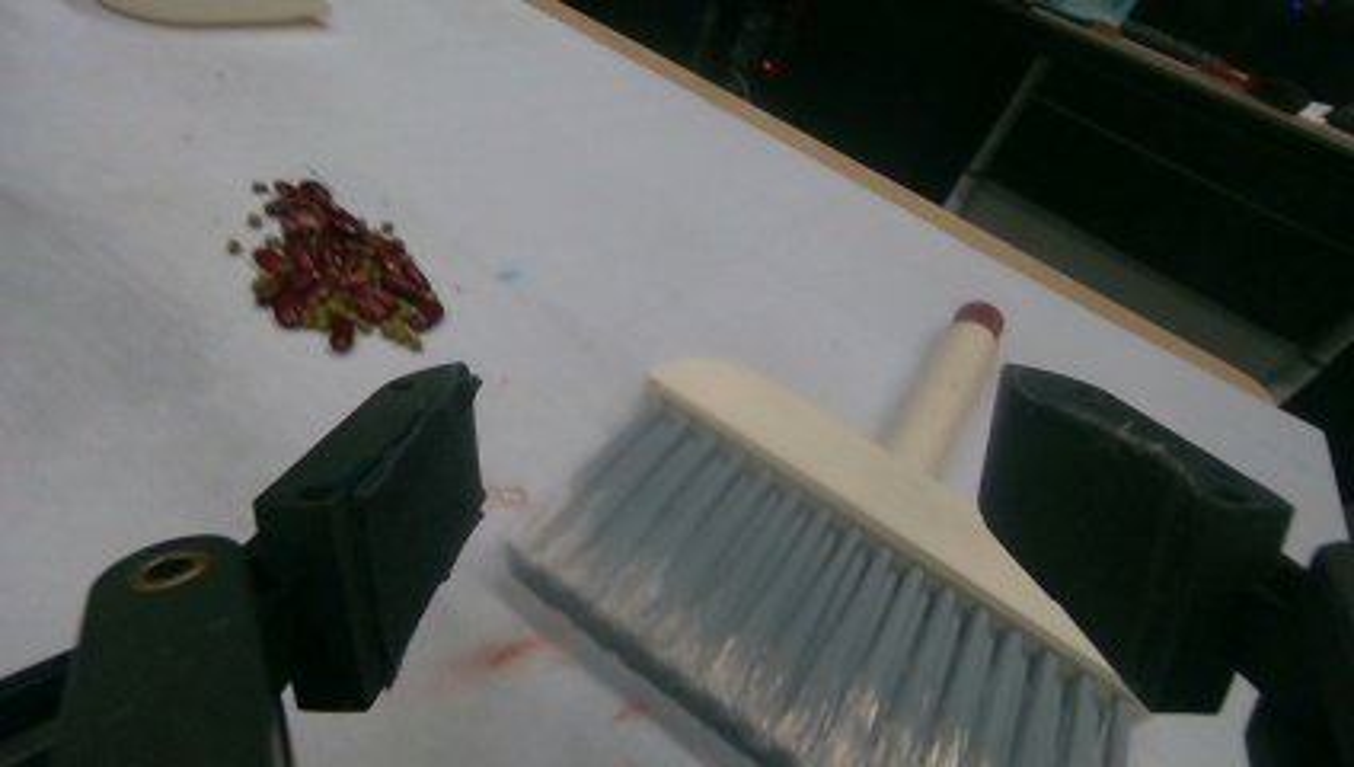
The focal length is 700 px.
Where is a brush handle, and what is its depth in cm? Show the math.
Position in the image: (953, 375)
Opposite edges: (921, 371), (973, 397)
Apparent size = √((973 - 921)² + (397 - 371)²) = 58 px
Actual size ≈ 2.2 cm
Distance = focal length · actual size / apparent size = 700 · 2.2 / 58 = 26.6 cm
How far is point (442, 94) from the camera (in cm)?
36.6
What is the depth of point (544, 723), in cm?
14.9
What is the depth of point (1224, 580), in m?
0.07
